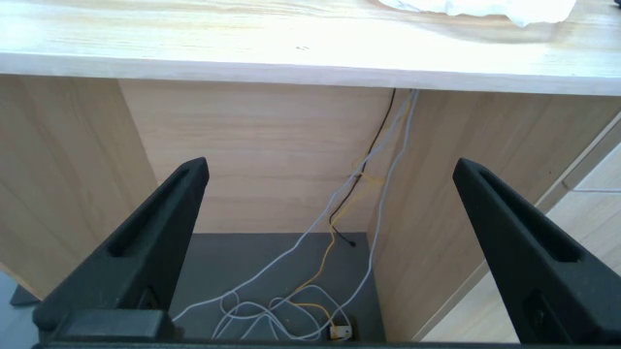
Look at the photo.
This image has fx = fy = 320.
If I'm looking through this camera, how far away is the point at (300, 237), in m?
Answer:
around 1.220 meters
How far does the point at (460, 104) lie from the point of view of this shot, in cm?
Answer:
around 62.9 centimeters
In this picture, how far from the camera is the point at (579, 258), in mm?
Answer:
around 84 millimeters
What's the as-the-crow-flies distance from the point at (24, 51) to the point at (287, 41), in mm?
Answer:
around 207 millimeters
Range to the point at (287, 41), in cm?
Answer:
around 26.2 centimeters
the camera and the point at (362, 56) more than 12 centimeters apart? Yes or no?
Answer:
yes
